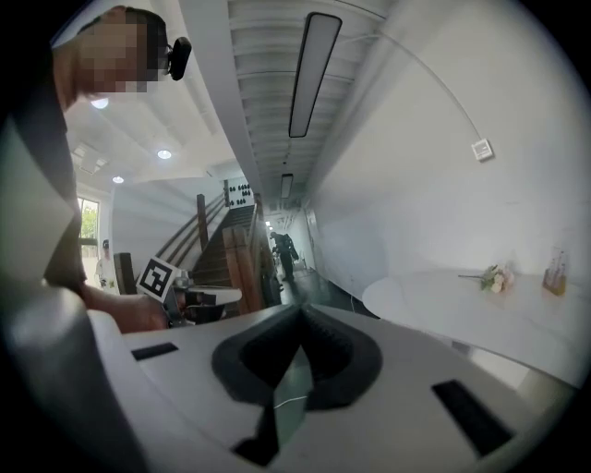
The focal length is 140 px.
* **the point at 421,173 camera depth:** 0.70 m
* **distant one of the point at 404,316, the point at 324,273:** the point at 324,273
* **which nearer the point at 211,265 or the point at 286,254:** the point at 211,265
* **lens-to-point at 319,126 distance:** 1.65 m
